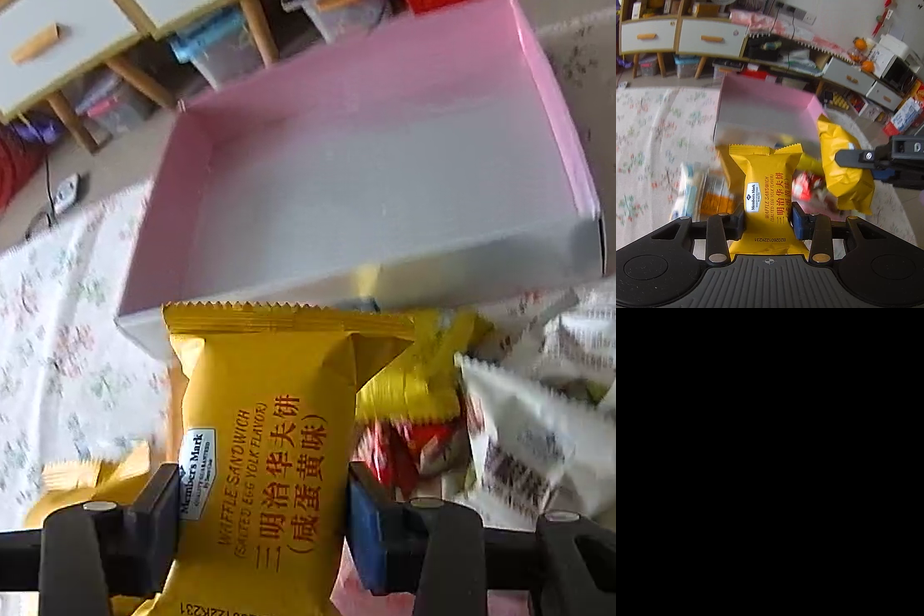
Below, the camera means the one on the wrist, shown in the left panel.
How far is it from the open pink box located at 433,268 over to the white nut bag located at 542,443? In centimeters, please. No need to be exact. 10 centimeters
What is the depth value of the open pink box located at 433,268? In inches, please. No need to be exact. 11 inches
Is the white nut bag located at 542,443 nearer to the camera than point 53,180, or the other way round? the white nut bag located at 542,443
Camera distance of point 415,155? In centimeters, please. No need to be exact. 36 centimeters
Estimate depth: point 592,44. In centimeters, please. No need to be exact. 35 centimeters
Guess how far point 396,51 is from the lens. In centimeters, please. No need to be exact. 38 centimeters
